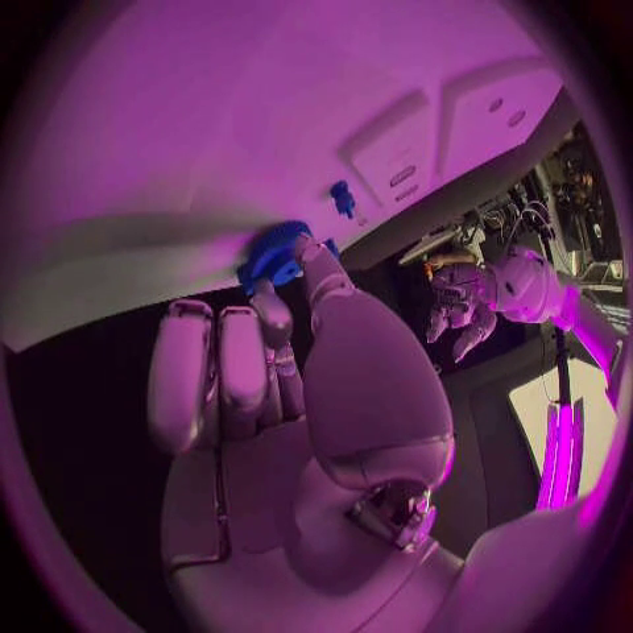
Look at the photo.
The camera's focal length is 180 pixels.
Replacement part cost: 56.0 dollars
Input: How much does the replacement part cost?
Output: The replacement part costs 56.0 dollars.
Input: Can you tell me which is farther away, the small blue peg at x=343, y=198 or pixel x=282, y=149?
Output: Probably the small blue peg at x=343, y=198.
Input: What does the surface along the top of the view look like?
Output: It is a broad, smooth, pale surface tinted purple, with raised panels that have small slots.
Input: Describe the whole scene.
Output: A robot hand, seen close up from its wrist, holds a blue toothed part beside a pale panel or surface. Another robot hand reaches in from the right, with cables and cluttered equipment behind it. Purple light tints most of the view.
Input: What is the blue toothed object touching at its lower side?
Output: The robot hand's fingertips
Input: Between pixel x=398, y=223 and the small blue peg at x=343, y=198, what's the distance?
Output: It comes to 20.1 cm.
